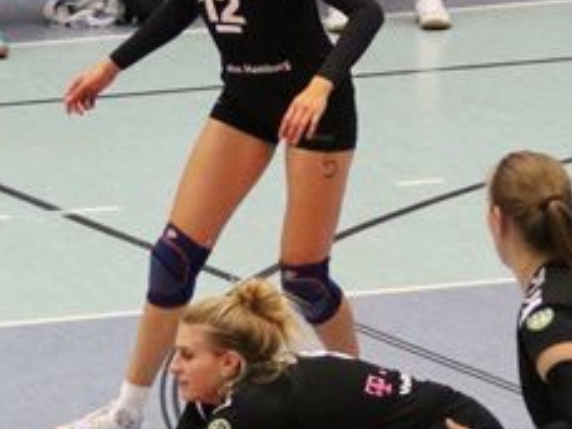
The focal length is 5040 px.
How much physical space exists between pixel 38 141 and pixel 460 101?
81.5 inches

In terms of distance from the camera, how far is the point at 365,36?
44.8 ft

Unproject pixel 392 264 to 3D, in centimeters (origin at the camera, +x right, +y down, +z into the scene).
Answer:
(38, 18, 1797)

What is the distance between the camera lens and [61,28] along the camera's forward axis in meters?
24.2

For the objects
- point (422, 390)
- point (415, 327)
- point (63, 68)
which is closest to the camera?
point (422, 390)

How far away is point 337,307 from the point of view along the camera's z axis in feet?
47.7

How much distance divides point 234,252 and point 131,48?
3786 millimetres

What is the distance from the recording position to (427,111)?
21503 mm

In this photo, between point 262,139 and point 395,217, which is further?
point 395,217

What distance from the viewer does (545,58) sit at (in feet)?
75.4

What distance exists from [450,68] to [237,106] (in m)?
8.41

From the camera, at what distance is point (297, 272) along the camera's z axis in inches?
568

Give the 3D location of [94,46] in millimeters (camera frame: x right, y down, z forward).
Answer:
(-894, -783, 23479)

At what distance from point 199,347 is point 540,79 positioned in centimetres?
1049

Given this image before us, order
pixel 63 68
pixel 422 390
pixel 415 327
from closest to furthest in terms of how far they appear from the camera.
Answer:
pixel 422 390
pixel 415 327
pixel 63 68

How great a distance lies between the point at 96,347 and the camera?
16357mm

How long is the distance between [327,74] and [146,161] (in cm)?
668

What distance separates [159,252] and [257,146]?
0.42 metres

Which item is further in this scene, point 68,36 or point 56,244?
point 68,36

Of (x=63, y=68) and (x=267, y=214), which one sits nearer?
(x=267, y=214)

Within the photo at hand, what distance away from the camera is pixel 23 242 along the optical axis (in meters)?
18.4

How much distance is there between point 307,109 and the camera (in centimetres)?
1322

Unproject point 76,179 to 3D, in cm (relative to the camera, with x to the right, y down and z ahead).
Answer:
(-82, -14, 1977)
